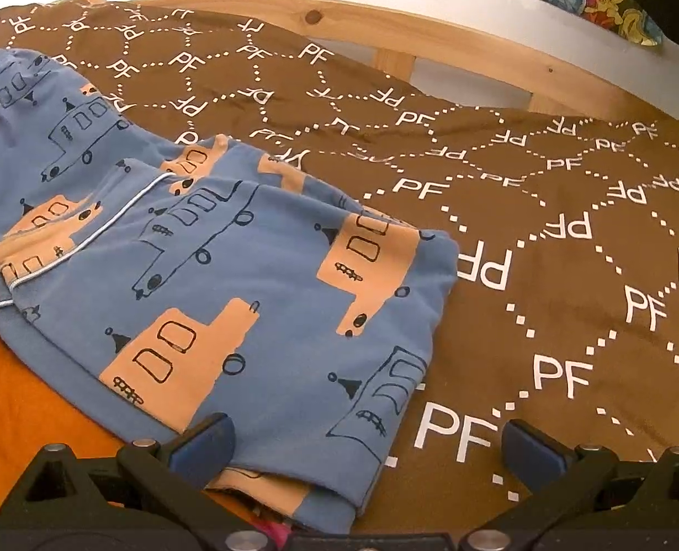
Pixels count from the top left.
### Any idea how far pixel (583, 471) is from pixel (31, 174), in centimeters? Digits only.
34.8

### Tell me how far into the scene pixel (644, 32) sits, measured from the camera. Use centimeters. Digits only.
37.6

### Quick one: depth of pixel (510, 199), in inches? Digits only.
10.0

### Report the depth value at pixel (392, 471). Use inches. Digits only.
5.2

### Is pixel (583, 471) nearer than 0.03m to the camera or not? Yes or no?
No.

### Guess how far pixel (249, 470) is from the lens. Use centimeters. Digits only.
12.7

